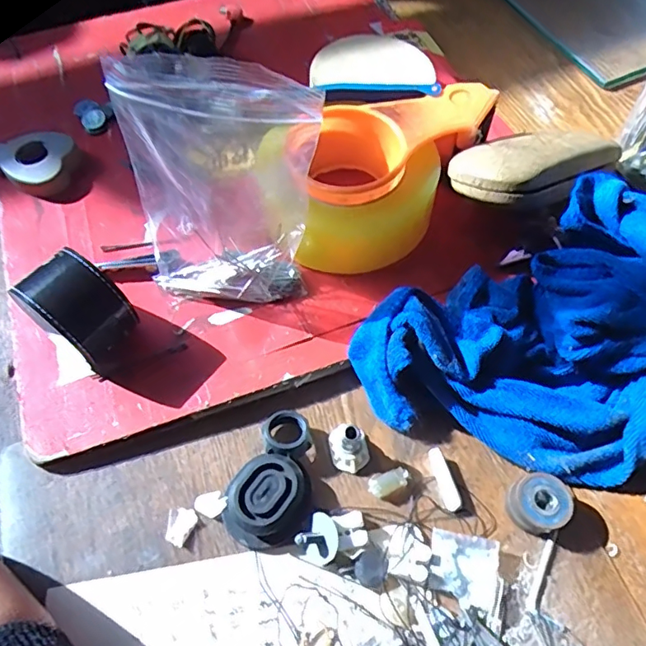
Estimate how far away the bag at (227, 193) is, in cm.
30.9
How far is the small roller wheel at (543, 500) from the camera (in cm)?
29.4
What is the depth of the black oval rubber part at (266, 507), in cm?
29.5
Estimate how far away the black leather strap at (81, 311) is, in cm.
32.2
